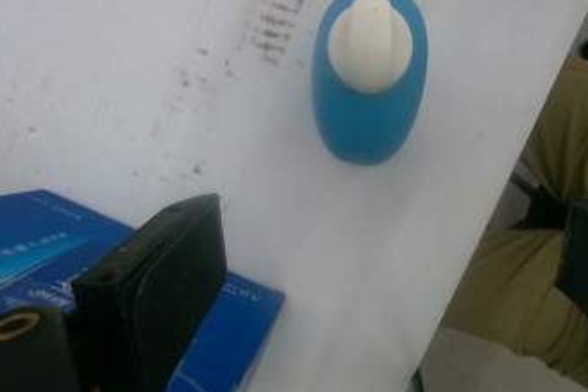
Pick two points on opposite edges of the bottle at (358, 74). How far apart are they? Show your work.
Actual size ~ 5.0 cm
Endpoints: (311, 74), (426, 74)
Size in the image = 426 - 311 = 115 px
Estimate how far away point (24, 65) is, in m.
0.342
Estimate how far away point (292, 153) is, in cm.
34.2
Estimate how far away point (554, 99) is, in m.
0.455
